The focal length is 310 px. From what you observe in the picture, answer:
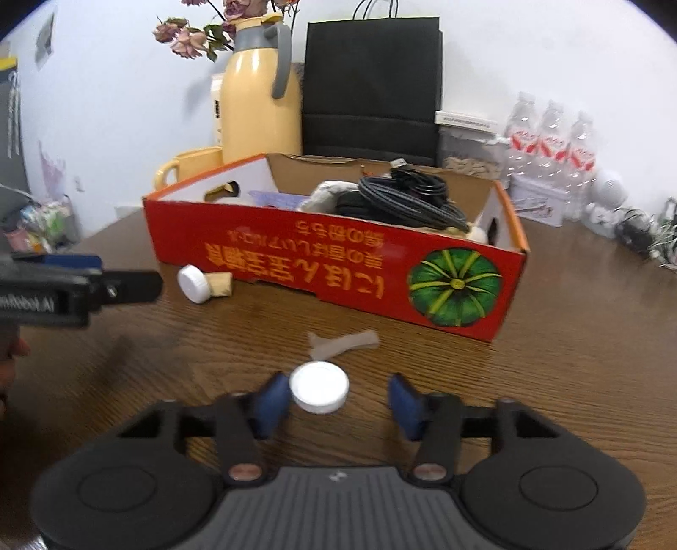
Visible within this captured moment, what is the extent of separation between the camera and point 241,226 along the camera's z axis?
8.77 inches

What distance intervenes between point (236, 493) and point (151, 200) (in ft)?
0.938

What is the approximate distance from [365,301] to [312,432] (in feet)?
0.342

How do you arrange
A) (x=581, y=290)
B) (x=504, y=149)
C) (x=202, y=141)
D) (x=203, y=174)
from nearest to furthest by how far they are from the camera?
(x=581, y=290) → (x=203, y=174) → (x=504, y=149) → (x=202, y=141)

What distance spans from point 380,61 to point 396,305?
0.470m

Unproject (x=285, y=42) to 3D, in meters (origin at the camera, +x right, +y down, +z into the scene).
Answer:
(-0.077, -0.376, 0.327)

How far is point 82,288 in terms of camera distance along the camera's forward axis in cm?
9.8

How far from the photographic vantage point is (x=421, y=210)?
189 mm

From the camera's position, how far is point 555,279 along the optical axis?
0.935ft

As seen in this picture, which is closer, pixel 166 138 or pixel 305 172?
pixel 305 172

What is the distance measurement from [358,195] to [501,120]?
49.7 centimetres

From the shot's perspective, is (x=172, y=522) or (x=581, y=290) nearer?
(x=172, y=522)

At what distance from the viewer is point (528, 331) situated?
0.214 m

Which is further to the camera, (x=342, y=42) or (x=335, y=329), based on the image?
(x=342, y=42)

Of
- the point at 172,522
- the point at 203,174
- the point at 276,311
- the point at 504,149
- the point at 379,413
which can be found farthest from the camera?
the point at 504,149

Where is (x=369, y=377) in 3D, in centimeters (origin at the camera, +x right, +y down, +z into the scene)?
(1.7, 4.2, 17.9)

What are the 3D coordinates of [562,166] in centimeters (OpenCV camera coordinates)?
(41.8, -26.1, 43.7)

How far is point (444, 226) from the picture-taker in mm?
201

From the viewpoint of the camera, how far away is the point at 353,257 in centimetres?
20.4

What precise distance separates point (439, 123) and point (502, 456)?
1.588ft

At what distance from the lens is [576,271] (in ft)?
0.996

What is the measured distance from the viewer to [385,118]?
1.563 ft

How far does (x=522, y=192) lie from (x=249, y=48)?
502 mm
